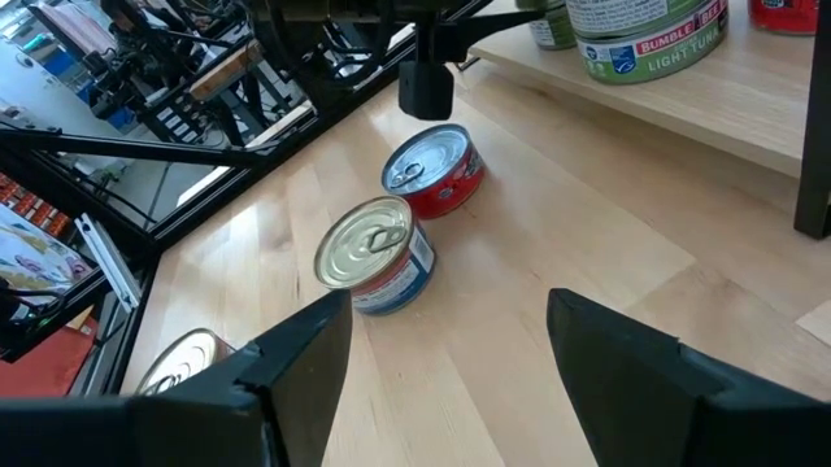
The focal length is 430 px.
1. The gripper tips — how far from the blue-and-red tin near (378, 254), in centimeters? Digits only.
18.8
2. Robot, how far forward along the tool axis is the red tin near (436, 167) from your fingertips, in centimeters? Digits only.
23.9
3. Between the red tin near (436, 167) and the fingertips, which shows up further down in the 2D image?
the fingertips
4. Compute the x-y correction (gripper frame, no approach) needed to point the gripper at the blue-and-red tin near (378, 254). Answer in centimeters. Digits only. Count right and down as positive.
-3.4, 6.2
